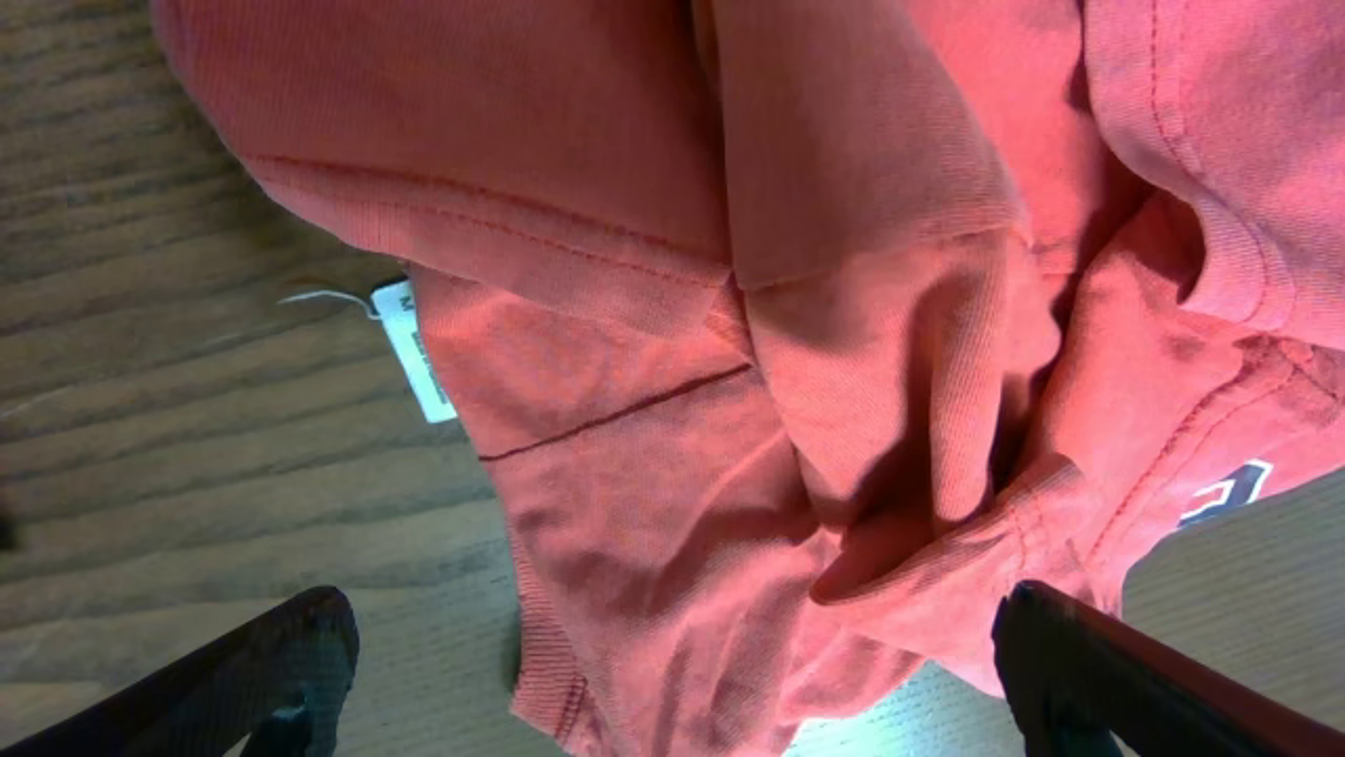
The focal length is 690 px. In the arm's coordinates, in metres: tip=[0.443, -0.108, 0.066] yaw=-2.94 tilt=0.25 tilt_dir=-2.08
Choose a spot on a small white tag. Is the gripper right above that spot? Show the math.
Small white tag: pixel (394, 303)
Where the gripper would land: (631, 465)
Offset right in the image ≈ -0.049 m
Offset up in the image ≈ 0.034 m
Image right, in the arm's axes = (cos(yaw), sin(yaw)) = (cos(-2.94), sin(-2.94)) = (-0.980, -0.200)
Image up, in the arm's axes = (-sin(yaw), cos(yaw)) = (0.200, -0.980)
Move = offset right × image right + offset up × image up = -0.049 × (-0.980, -0.200) + 0.034 × (0.200, -0.980) = (0.055, -0.024) m
Target = tip + move = (0.443, -0.108) + (0.055, -0.024) = (0.498, -0.132) m
Length of the move = √(0.055² + (-0.024)²) = 0.060 m
Lined up (within 0.02 m)? 0.060 ≥ 0.02, so no
